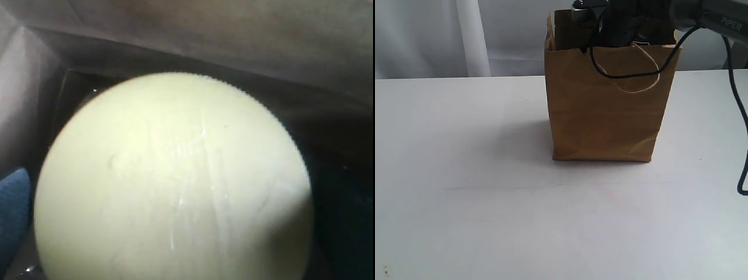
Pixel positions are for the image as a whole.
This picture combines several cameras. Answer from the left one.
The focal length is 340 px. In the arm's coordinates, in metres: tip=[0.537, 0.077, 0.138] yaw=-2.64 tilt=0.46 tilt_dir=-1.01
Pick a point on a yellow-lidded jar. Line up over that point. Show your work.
Yellow-lidded jar: at (174, 191)
Spot straight below the gripper: (170, 210)
Gap right in the picture: about 0.000 m
Gap up in the picture: about 0.013 m
Picture right, in the arm's axes = (cos(yaw), sin(yaw)) = (cos(-2.64), sin(-2.64)) = (-0.877, -0.481)
Picture up, in the arm's axes = (-sin(yaw), cos(yaw)) = (0.481, -0.877)
Move = gap right * picture right + gap up * picture up = 0.000 * (-0.877, -0.481) + 0.013 * (0.481, -0.877) = (0.006, -0.011) m
New position = tip + move = (0.537, 0.077) + (0.006, -0.011) = (0.543, 0.066) m
Length of the move = sqrt(0.006^2 + (-0.011)^2) = 0.013 m
Already lined up (within 0.02 m)? 0.013 < 0.02, so yes
